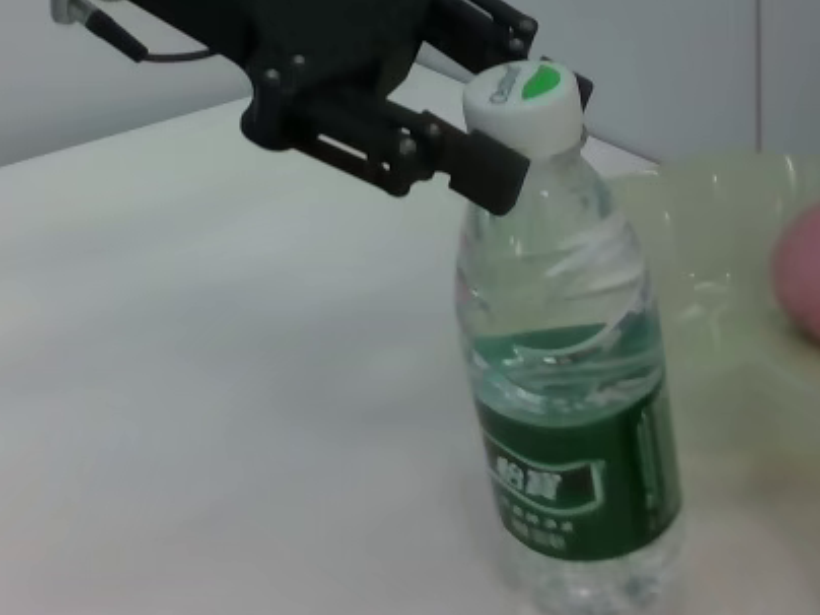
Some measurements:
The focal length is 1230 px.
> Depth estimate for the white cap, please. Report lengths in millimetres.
359 millimeters.
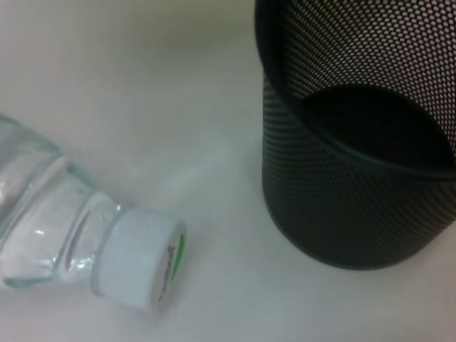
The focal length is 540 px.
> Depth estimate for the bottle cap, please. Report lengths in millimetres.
173 millimeters.
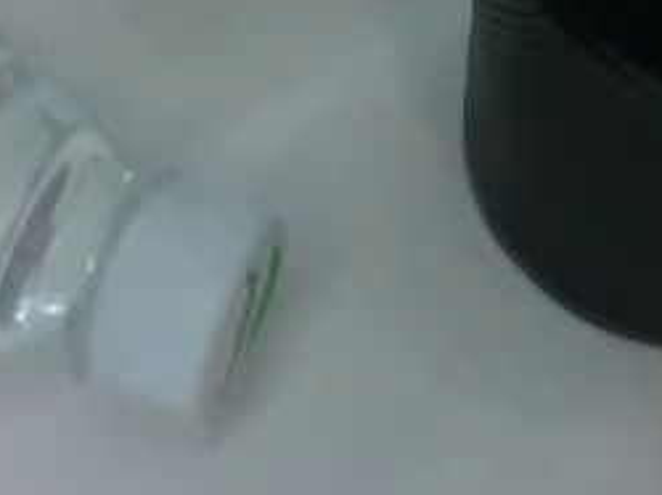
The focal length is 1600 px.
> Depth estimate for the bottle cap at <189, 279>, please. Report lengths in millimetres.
223 millimeters.
